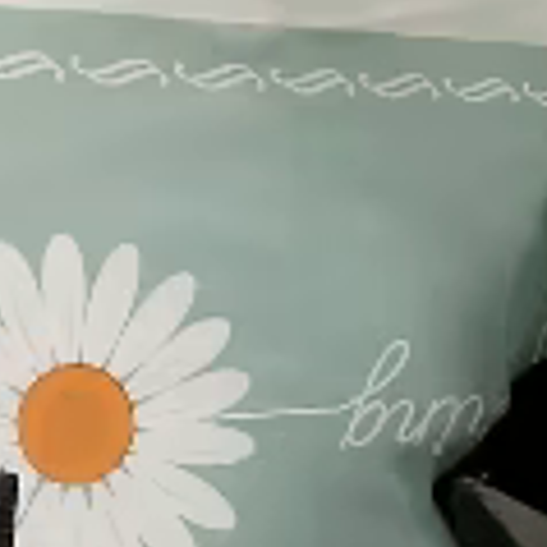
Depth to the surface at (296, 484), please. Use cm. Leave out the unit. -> 36.7
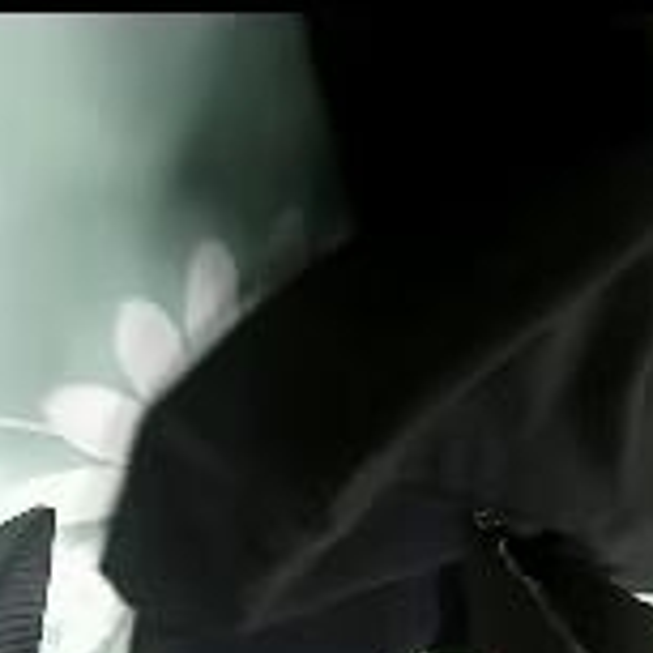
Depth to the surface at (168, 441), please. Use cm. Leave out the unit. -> 21.4
